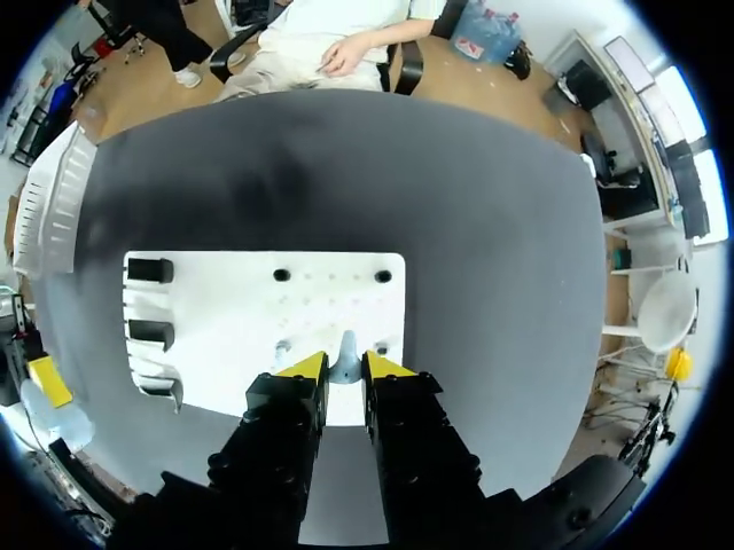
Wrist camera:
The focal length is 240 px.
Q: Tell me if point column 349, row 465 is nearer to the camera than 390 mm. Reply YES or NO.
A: YES
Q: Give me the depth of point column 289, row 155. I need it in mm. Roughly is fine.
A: 207 mm
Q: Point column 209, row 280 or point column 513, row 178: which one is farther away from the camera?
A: point column 513, row 178
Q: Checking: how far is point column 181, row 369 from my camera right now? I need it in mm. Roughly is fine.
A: 180 mm
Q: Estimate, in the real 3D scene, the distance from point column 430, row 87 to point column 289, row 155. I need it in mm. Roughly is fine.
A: 1320 mm
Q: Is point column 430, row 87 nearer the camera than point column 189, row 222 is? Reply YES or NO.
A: NO
